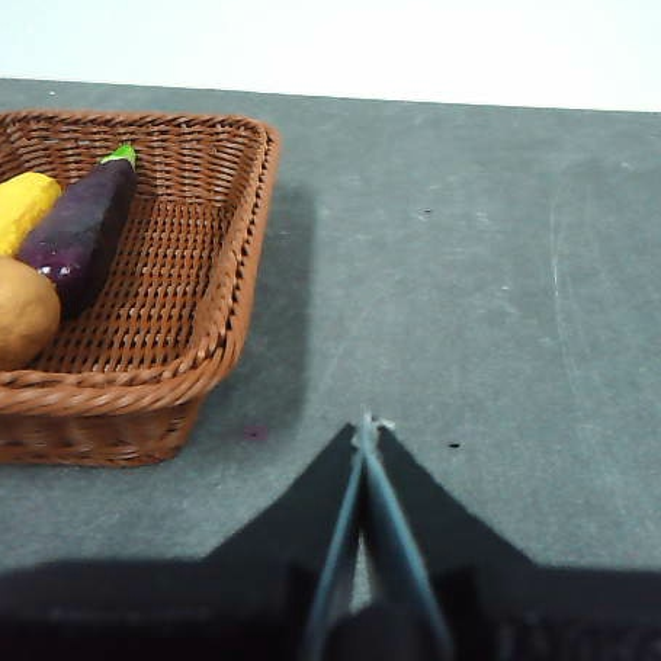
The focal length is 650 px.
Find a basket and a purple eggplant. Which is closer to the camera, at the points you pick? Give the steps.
Basket: pixel (114, 395), depth ≈ 21.7 cm
Purple eggplant: pixel (71, 246), depth ≈ 32.0 cm
Depths: 21.7 < 32.0
Closer to the camera: basket
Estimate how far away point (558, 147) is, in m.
0.619
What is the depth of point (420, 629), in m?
0.073
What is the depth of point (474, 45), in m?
0.675
